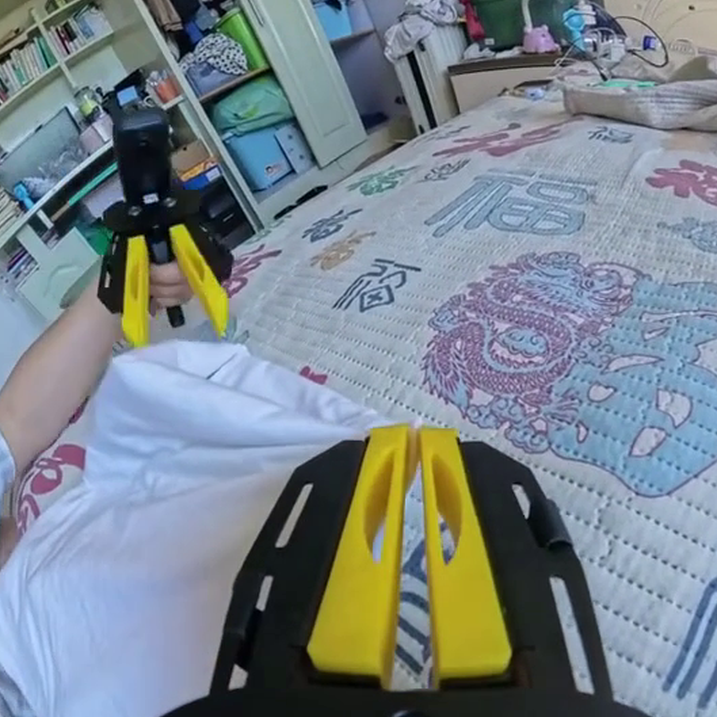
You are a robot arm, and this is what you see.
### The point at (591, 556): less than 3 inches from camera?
no

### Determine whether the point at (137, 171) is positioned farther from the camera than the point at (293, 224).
no

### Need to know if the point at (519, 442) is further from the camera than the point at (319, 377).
no

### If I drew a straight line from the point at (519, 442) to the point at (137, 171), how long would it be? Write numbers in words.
thirteen inches

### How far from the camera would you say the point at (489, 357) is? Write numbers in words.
nine inches

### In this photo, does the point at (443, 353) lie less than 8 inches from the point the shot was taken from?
no

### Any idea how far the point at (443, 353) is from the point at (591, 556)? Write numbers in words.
six inches

